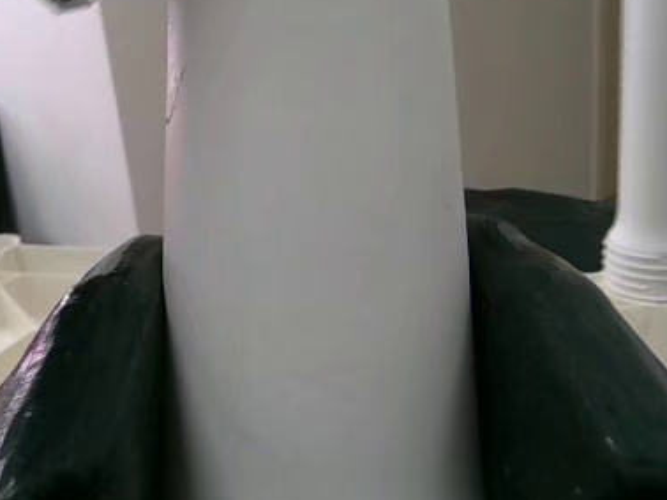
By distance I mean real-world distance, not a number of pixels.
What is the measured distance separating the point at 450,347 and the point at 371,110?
26 mm

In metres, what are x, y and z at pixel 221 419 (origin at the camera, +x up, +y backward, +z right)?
(-0.017, -0.073, -0.011)

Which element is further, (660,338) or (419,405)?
(660,338)

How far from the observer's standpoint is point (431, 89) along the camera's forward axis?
0.079m

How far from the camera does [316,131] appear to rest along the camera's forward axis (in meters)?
0.073

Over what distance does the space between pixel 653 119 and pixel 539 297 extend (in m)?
0.368

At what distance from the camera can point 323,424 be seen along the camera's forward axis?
72 millimetres

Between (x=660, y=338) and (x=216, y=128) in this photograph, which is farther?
(x=660, y=338)

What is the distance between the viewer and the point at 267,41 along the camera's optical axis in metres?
0.074

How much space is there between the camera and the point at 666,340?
15.78 inches

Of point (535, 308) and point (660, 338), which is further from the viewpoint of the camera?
point (660, 338)

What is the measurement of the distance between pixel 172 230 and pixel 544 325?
39mm

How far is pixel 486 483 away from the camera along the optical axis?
0.259ft

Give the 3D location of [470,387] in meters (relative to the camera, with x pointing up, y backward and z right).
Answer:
(-0.014, -0.079, 0.014)

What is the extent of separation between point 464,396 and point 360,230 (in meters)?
0.021

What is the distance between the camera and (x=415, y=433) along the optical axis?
0.074 metres

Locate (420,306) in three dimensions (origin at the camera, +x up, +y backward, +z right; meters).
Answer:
(-0.006, -0.076, 0.009)

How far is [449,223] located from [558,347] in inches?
0.73

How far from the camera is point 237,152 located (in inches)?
2.91

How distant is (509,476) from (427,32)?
4.6 cm

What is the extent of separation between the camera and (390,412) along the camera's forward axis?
0.073m
